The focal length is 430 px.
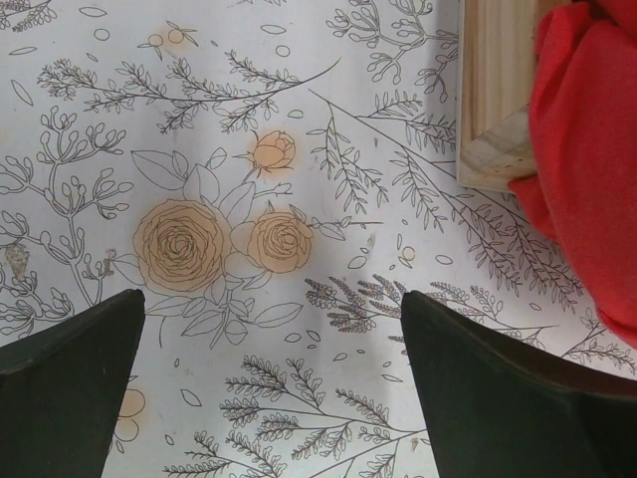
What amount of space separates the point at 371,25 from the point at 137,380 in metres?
0.196

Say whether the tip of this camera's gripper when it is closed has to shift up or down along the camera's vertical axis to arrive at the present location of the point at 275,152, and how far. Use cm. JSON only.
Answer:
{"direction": "up", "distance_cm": 6.0}

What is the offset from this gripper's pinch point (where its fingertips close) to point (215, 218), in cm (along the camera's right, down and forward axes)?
(-2.9, -3.0, 3.6)

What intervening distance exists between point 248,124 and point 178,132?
0.031 metres

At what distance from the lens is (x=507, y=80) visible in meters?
0.165

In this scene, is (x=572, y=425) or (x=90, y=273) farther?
(x=90, y=273)

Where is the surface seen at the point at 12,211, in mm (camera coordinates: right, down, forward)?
(-129, -12, 168)

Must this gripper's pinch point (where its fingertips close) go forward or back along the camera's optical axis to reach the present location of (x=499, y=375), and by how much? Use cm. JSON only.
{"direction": "back", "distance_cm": 6.1}

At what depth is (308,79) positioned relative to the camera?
20.2 cm

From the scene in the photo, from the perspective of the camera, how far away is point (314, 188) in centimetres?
19.4

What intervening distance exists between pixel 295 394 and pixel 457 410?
8.7cm

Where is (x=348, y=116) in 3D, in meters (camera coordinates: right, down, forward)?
(0.014, -0.058, 0.203)

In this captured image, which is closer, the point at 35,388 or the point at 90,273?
the point at 35,388

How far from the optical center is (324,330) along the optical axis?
0.185 m

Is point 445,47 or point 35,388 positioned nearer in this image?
point 35,388

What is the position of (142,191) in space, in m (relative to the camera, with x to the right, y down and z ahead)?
(-0.077, -0.021, 0.180)

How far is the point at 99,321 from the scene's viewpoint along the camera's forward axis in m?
0.107

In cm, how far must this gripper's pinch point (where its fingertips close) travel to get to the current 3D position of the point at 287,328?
3.8

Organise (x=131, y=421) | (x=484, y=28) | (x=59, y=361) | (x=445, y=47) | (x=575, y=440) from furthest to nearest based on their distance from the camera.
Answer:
(x=445, y=47), (x=484, y=28), (x=131, y=421), (x=59, y=361), (x=575, y=440)

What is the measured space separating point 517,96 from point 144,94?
15.2 cm

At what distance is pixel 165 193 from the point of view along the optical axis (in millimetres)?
182

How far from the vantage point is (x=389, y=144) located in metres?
0.204

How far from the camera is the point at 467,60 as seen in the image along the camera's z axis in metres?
0.204

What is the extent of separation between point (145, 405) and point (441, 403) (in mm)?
117

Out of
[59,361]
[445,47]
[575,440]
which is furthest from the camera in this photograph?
[445,47]

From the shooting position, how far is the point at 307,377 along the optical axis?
18.1cm

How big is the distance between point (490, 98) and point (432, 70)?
0.159 ft
